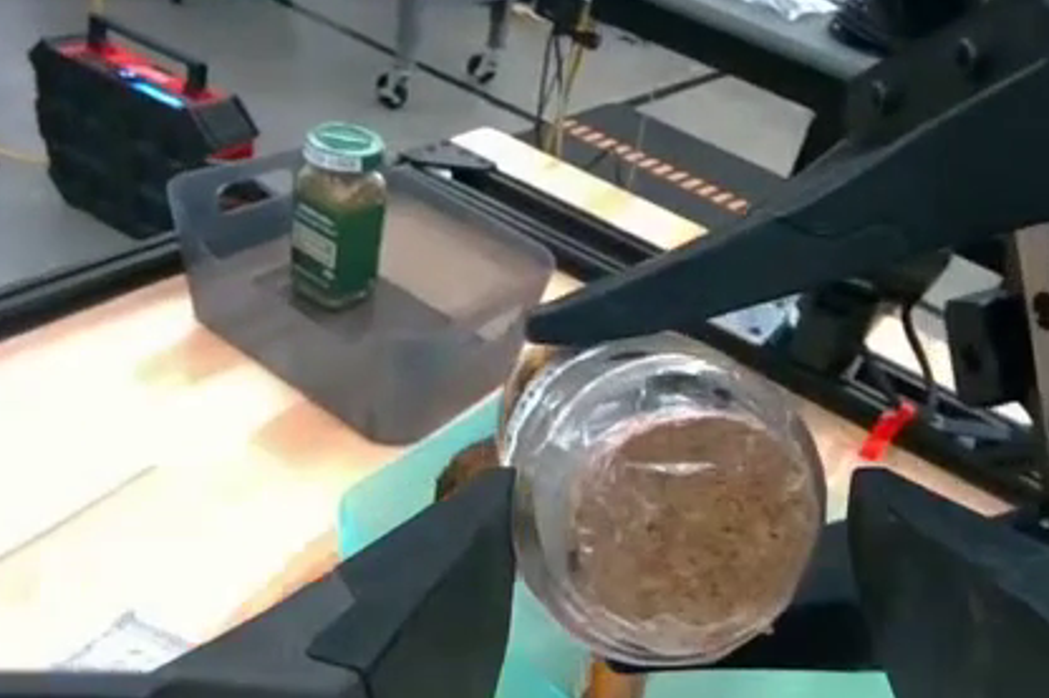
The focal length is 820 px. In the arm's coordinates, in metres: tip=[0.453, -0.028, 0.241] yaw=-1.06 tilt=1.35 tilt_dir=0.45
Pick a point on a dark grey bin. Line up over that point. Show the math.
Dark grey bin: pixel (429, 349)
Spot straight below the gripper: (688, 500)
Offset right in the picture: about -0.058 m
Offset up in the picture: about 0.266 m
Picture right, in the arm's axes = (cos(yaw), sin(yaw)) = (cos(-1.06), sin(-1.06)) = (0.489, -0.872)
Picture up, in the arm's axes = (-sin(yaw), cos(yaw)) = (0.872, 0.489)
Move = offset right * picture right + offset up * picture up = -0.058 * (0.489, -0.872) + 0.266 * (0.872, 0.489) = (0.204, 0.181) m
Target = tip + move = (0.453, -0.028) + (0.204, 0.181) = (0.657, 0.153) m
Length of the move = sqrt(0.204^2 + 0.181^2) = 0.273 m
Lined up before the move (within 0.02 m)? 0.273 >= 0.02, so no
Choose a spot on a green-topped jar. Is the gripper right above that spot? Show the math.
Green-topped jar: pixel (339, 215)
Spot straight below the gripper: (688, 500)
Offset right in the picture: about -0.134 m
Offset up in the picture: about 0.371 m
Picture right, in the arm's axes = (cos(yaw), sin(yaw)) = (cos(-1.06), sin(-1.06)) = (0.489, -0.872)
Picture up, in the arm's axes = (-sin(yaw), cos(yaw)) = (0.872, 0.489)
Move = offset right * picture right + offset up * picture up = -0.134 * (0.489, -0.872) + 0.371 * (0.872, 0.489) = (0.258, 0.298) m
Target = tip + move = (0.453, -0.028) + (0.258, 0.298) = (0.711, 0.270) m
Length of the move = sqrt(0.258^2 + 0.298^2) = 0.394 m
Lined up (within 0.02 m)? 0.394 >= 0.02, so no
